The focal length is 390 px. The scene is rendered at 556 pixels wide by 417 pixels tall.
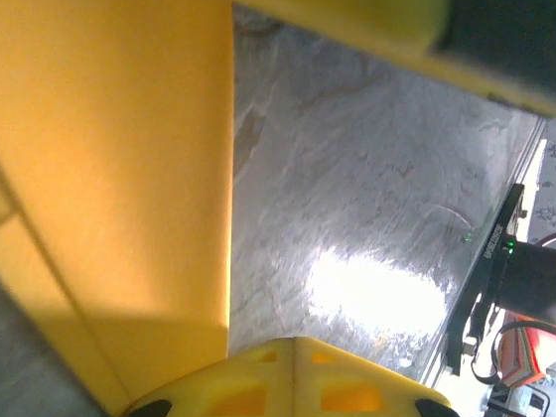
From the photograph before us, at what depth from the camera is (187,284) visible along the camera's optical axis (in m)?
0.07

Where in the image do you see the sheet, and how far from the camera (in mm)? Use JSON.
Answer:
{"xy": [111, 154], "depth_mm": 53}

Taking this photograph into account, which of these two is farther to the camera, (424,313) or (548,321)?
(548,321)

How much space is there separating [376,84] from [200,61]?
6.5 cm

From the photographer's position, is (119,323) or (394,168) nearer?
(119,323)

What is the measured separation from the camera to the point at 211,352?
7.8 cm

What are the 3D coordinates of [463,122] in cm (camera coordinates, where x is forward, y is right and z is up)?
(19.2, 9.2, 4.3)

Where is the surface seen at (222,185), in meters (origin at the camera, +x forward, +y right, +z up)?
(0.072, -0.010, 0.004)

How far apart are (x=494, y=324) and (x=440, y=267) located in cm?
17.9

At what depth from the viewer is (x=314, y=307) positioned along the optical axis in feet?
0.36

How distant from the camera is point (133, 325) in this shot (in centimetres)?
6.2

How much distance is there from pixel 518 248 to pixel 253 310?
319 millimetres

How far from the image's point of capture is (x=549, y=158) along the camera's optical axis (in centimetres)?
56.7

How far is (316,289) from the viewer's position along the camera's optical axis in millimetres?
108

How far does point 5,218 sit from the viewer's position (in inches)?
1.76

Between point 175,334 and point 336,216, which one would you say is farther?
point 336,216

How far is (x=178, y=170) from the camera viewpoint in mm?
63

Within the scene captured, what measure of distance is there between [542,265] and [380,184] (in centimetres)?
26.2
